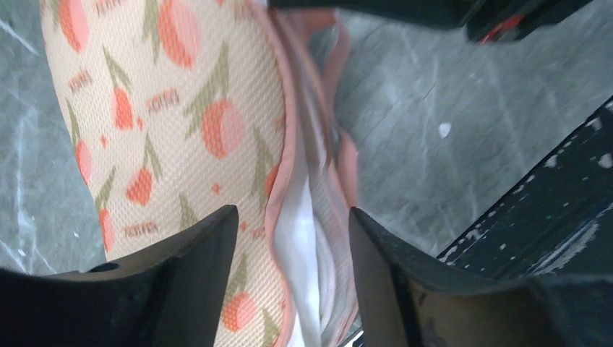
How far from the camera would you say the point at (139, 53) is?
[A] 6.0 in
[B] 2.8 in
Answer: [A]
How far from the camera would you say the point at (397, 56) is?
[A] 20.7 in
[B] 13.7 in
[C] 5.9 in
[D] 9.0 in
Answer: [D]
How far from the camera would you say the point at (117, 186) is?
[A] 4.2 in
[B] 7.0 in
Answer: [B]
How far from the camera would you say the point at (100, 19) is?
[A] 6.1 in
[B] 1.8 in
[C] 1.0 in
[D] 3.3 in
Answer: [A]
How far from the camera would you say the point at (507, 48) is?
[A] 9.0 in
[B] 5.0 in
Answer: [A]
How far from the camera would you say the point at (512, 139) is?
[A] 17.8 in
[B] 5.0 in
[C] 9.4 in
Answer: [C]
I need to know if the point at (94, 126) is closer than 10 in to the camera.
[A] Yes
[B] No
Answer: [A]
